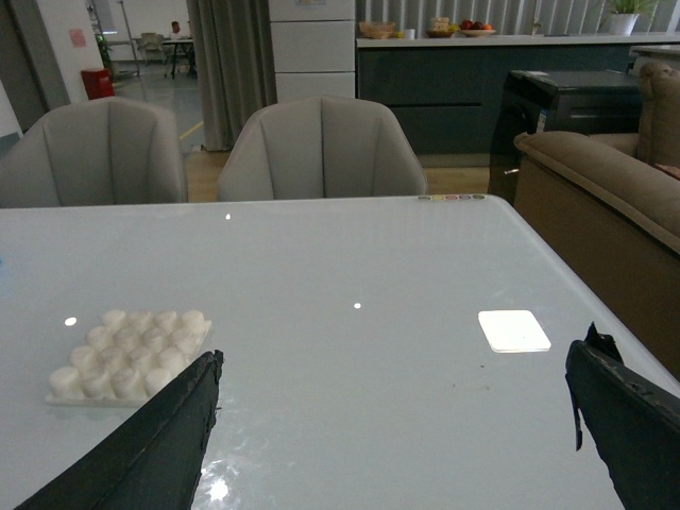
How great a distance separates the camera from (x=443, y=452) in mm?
375

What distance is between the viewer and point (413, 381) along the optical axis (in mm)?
448

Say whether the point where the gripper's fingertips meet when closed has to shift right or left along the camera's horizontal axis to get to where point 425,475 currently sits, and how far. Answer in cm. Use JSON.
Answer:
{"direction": "right", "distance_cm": 6.4}

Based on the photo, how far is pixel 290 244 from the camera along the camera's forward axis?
73.0cm

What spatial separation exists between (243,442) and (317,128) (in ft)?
2.61

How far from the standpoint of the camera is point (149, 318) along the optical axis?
50.0 centimetres

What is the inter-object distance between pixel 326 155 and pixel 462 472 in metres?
0.81

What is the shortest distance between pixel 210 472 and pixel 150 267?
0.41 metres

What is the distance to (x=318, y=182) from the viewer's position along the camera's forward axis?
1050 millimetres

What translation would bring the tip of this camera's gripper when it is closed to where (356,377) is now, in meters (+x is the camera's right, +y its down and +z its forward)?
(0.009, 0.104, 0.353)

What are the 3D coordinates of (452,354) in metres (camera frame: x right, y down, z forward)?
(0.127, 0.108, 0.483)

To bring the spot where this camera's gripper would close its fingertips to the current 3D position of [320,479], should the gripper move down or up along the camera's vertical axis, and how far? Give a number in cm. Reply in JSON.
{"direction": "down", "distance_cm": 16.2}

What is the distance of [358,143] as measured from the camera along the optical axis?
1.00 meters

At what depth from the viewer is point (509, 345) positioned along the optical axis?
49.3cm

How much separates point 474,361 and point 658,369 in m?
0.19

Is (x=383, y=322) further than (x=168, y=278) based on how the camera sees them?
No

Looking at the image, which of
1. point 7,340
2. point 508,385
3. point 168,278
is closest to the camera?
point 508,385

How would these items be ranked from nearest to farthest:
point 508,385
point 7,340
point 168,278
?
point 508,385, point 7,340, point 168,278

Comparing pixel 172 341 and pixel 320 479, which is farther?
pixel 172 341

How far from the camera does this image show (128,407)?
1.365ft

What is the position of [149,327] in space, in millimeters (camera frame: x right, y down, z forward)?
(-222, 79, 488)

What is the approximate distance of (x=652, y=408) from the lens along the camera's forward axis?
0.243 ft

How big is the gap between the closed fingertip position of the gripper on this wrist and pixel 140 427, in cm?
5.1

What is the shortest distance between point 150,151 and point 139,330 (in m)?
0.64

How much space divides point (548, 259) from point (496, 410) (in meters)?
0.34

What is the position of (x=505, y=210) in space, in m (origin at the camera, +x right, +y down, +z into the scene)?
(0.325, -0.097, 0.835)

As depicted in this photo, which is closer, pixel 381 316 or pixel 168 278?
pixel 381 316
